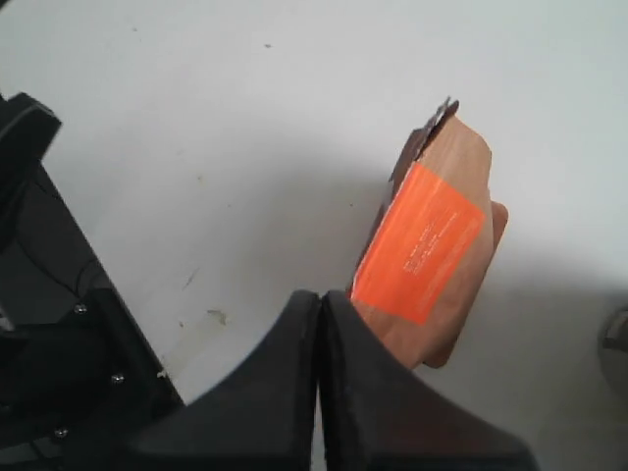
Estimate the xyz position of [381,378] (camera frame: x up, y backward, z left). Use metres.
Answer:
(-0.025, -0.076, -0.011)

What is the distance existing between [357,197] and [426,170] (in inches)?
6.91

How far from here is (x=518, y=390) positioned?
1.024 feet

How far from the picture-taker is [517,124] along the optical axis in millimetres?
342

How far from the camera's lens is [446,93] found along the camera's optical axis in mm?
365

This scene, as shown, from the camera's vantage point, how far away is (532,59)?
34.8 cm

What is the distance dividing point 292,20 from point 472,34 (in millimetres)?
153

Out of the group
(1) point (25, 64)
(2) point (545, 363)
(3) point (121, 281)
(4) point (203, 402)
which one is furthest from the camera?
(1) point (25, 64)

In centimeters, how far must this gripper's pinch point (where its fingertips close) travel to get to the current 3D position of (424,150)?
10.5

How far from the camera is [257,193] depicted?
40.3 centimetres

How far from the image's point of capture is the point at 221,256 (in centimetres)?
40.3

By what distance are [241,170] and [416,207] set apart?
0.236m

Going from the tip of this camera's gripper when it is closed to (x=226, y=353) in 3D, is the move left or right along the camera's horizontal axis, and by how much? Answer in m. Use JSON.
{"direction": "left", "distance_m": 0.071}

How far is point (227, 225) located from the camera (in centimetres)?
40.7

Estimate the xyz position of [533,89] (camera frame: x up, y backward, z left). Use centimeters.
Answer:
(8.9, -34.3, -15.5)

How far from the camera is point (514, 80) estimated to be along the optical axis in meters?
0.349

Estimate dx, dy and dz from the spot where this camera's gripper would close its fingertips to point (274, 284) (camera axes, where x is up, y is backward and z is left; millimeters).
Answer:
(-20, -263, 32)

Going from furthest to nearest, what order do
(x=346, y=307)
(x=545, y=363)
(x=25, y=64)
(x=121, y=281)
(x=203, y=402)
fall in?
1. (x=25, y=64)
2. (x=121, y=281)
3. (x=545, y=363)
4. (x=346, y=307)
5. (x=203, y=402)

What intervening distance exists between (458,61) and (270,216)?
0.188 meters

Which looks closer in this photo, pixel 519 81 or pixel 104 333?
pixel 519 81

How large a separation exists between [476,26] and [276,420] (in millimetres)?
373

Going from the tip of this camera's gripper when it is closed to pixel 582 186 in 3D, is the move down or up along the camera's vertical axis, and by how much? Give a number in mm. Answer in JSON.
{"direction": "up", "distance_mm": 53}

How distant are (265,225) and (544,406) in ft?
0.764

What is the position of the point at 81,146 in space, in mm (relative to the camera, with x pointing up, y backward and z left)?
(68, -476, 226)

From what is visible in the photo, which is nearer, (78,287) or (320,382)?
(320,382)

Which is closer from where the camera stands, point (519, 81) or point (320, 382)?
point (320, 382)

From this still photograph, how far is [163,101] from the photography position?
17.87 inches
